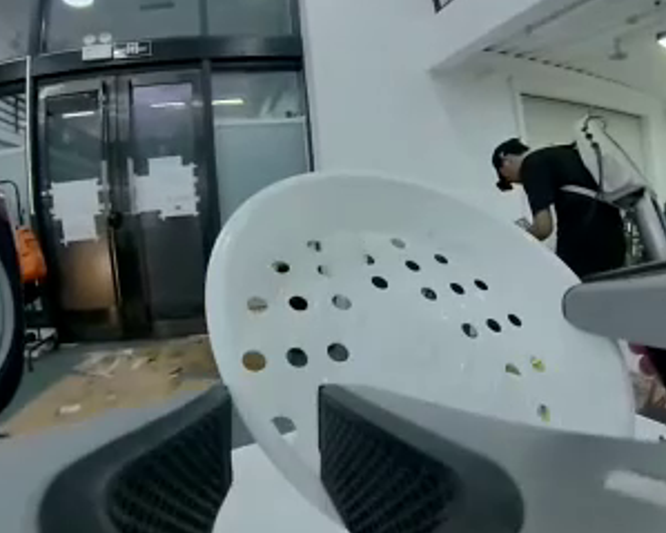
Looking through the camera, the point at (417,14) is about 2.75 meters away.
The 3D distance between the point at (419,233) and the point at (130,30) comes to 3.45 meters.
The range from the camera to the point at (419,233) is 0.20 meters.
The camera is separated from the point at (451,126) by 3.04 meters.
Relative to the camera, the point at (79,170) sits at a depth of 2.31 meters.
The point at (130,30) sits 2.22 meters from the camera.
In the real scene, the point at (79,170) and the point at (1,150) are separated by 0.86 meters, point to point.
